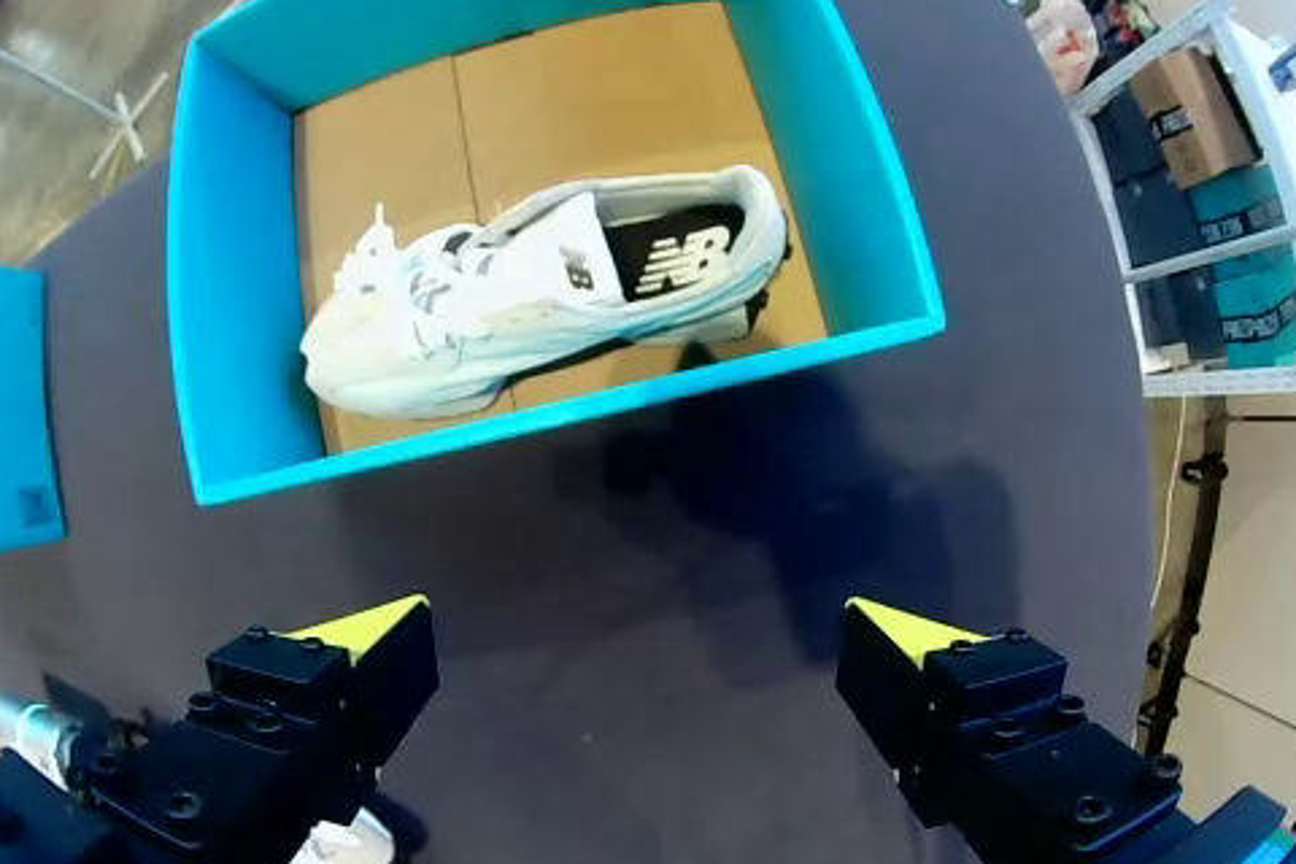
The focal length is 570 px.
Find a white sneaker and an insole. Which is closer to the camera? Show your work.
White sneaker: at (592, 265), depth ≈ 25.2 cm
Insole: at (665, 252), depth ≈ 31.7 cm
Comparison: 25.2 < 31.7
Closer: white sneaker
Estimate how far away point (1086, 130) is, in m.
1.030
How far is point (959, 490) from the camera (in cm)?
36.3
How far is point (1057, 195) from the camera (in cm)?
36.5
